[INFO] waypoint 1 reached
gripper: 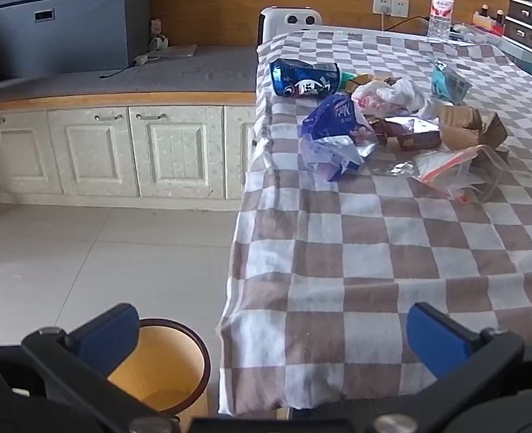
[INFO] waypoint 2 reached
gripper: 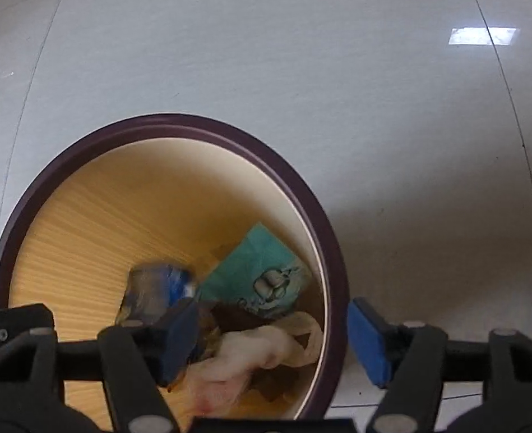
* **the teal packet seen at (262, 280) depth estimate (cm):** 37.7
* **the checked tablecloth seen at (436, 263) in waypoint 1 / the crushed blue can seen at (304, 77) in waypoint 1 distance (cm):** 37.3
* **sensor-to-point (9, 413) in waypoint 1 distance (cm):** 5.4
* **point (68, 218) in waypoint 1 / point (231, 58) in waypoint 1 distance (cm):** 93.3
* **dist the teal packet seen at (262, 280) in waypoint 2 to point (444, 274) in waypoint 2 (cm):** 21.4
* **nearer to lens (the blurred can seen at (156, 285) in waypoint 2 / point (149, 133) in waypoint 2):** point (149, 133) in waypoint 2
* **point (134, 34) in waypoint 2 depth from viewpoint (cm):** 63.9
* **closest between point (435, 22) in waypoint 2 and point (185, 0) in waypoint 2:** point (435, 22) in waypoint 2
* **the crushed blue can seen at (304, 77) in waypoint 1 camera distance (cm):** 58.4
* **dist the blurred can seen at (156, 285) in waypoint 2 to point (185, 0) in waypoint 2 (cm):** 50.8
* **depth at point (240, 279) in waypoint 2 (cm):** 38.8
